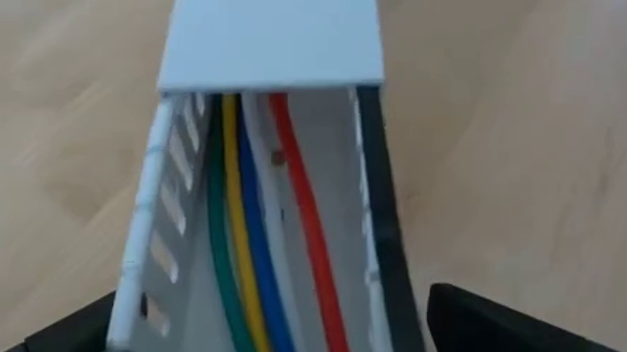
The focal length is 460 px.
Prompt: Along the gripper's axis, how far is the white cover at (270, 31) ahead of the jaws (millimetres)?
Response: 18 millimetres.

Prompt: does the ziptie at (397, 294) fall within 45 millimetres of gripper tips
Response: Yes.

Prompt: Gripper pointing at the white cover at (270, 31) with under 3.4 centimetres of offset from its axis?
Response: No.

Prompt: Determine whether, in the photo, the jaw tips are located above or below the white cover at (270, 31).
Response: Below.

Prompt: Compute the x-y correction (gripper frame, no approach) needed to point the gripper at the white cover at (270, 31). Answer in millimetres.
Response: 6 millimetres left, 61 millimetres up.

